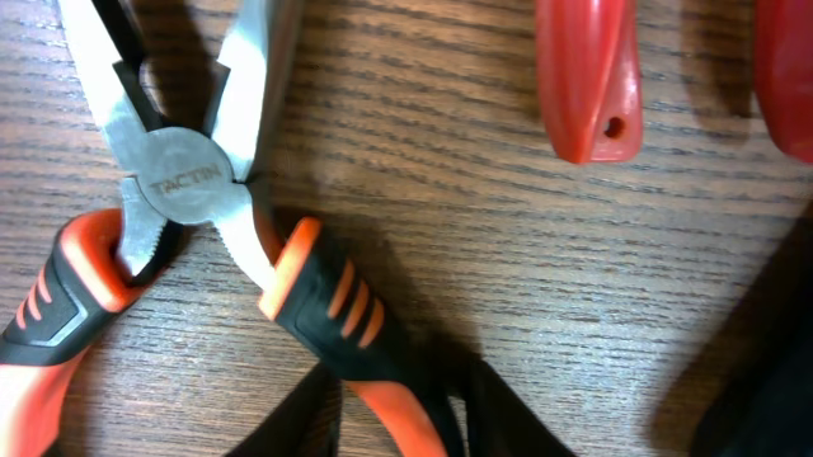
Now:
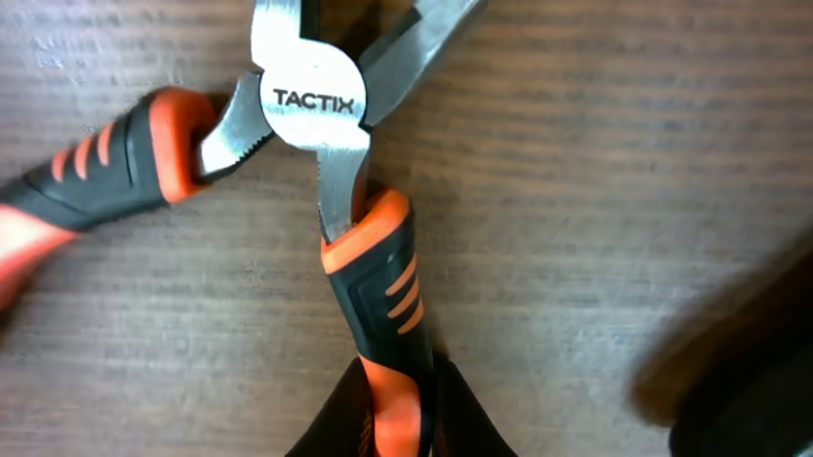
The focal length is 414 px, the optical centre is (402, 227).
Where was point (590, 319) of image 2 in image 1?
[596, 334]
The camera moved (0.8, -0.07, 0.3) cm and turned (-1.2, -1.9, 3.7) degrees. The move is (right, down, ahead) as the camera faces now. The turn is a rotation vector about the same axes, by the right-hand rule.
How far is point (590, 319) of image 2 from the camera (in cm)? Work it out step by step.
Match in image 1: (596, 334)
Lens distortion: small
Corrected for the turn = (596, 334) rotated by (1.2, 1.9, -3.7) degrees = (618, 313)
Shift in x = 618 - 590 = 28 px
Pixels from centre = 618 - 402 = 216 px
Depth = (focal length * move right - pixels from centre * move ahead) / shift = (414 * 0.8 - 216 * 0.3) / 28 = (331.2 - 64.8) / 28 = 266.4 / 28 = 9.5 cm
